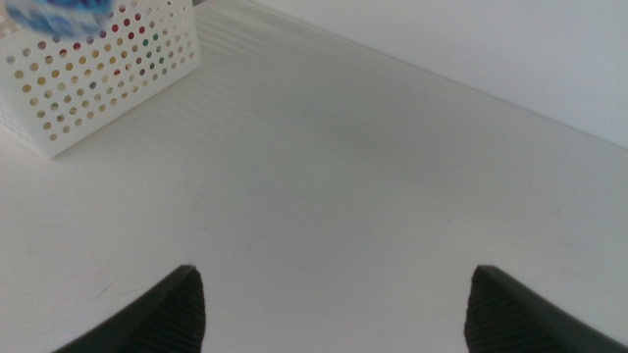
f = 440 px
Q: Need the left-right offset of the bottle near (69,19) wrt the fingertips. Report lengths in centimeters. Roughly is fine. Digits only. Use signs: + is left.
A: +24
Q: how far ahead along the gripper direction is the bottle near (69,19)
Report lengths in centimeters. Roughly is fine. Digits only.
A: 35
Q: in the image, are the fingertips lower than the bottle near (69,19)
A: yes
